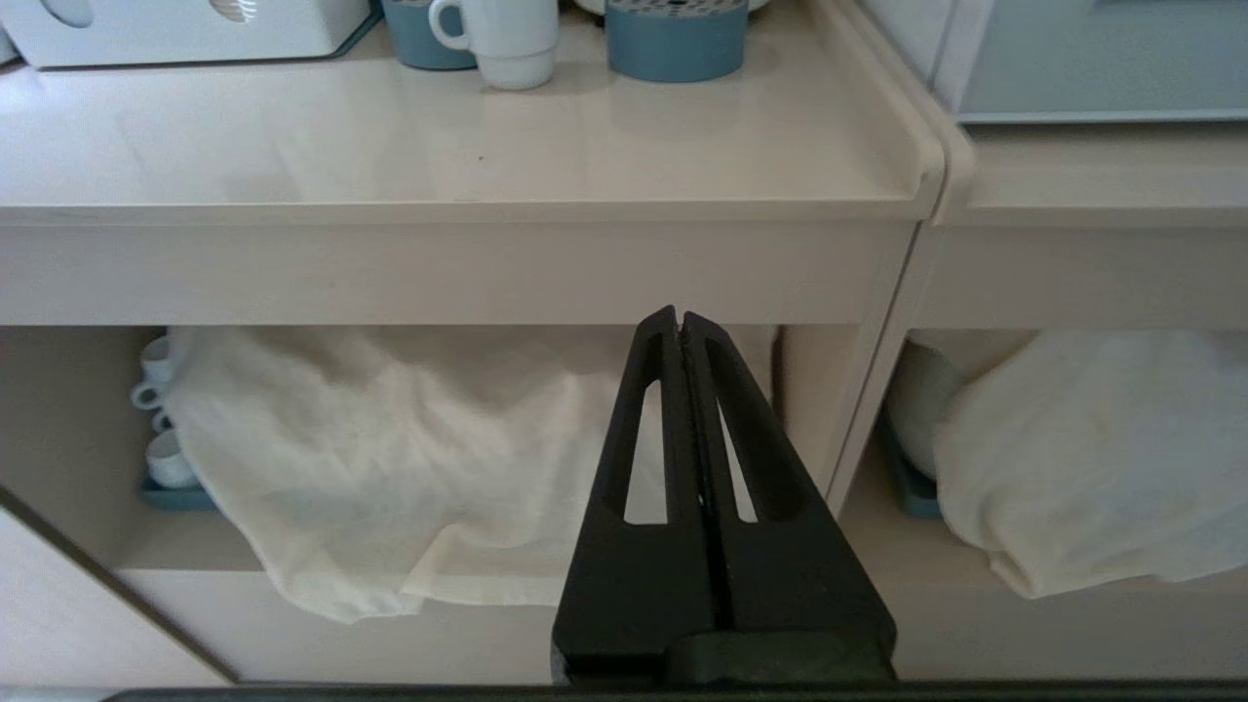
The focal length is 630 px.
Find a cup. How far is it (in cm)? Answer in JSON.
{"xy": [509, 35], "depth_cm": 47.2}
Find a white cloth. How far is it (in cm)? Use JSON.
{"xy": [392, 445], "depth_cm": 69.5}
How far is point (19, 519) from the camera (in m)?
0.638
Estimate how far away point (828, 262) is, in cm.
40.4
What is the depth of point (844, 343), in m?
0.486
